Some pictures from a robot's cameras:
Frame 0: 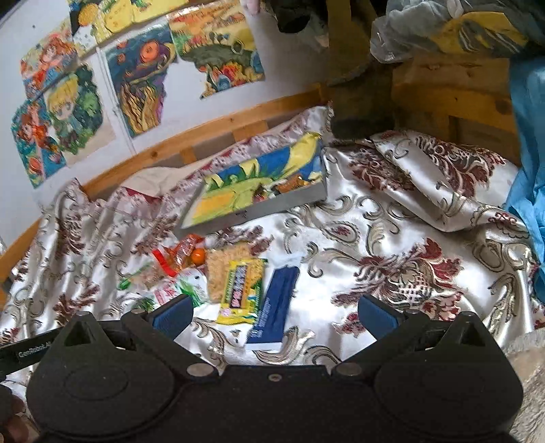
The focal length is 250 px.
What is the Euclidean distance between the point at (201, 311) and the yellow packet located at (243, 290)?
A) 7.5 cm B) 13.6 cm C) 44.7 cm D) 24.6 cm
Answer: A
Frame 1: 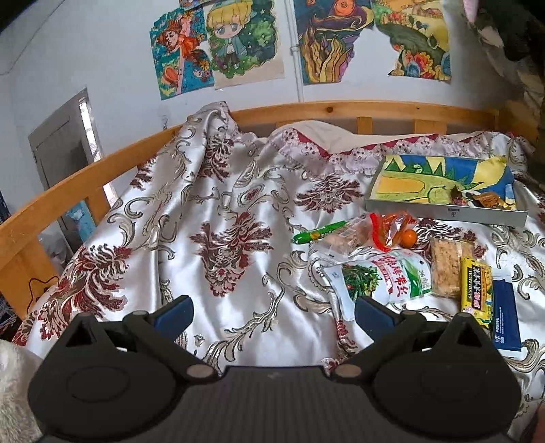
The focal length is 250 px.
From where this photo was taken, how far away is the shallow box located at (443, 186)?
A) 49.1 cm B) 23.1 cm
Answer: A
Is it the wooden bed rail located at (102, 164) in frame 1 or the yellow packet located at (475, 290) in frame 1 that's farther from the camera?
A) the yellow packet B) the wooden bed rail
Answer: B
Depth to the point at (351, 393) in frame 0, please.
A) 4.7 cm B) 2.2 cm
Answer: A
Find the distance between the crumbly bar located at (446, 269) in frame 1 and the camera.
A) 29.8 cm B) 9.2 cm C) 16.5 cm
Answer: A
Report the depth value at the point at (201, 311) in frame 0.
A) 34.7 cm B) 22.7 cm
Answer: A
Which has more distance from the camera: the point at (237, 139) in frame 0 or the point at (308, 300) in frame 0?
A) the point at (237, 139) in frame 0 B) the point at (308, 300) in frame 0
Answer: A
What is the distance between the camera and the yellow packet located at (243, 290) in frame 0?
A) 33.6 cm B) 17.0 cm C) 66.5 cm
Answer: A
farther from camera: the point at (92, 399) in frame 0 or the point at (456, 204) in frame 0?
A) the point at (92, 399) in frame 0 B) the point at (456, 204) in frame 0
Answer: B
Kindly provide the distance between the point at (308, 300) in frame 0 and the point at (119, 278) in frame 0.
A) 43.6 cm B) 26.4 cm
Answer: A
